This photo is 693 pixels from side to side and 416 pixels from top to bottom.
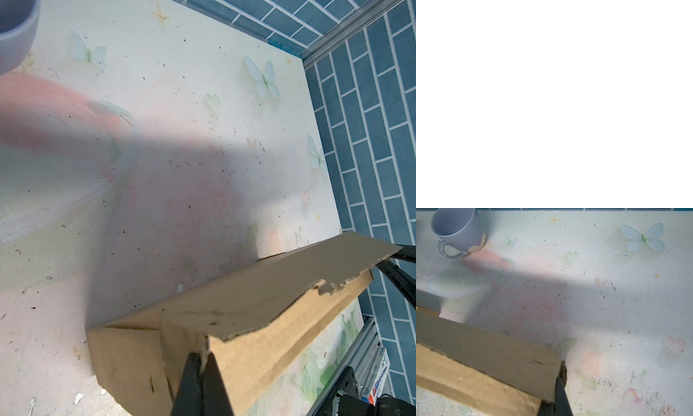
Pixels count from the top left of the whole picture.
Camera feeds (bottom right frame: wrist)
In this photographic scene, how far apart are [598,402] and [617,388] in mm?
47

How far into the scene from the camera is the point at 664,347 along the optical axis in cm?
24.3

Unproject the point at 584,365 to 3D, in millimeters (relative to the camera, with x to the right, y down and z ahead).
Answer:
(64, 107, 249)

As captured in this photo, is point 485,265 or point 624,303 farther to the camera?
point 485,265

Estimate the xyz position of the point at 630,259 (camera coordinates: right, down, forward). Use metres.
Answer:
(0.195, -0.125, 0.307)

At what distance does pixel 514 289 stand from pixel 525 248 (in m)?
0.127

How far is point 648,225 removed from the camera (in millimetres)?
330

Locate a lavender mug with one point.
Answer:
[458, 231]

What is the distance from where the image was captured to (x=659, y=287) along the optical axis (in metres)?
0.279

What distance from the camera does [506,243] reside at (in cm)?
36.6

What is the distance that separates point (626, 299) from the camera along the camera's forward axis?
0.917 feet

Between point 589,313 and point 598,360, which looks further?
point 589,313

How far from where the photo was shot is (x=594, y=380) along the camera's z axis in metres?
0.239

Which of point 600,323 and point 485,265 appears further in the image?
point 485,265

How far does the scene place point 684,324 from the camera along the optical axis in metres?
0.252

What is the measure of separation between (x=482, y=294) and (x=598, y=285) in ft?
1.016

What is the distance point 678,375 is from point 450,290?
583mm

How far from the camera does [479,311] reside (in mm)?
311
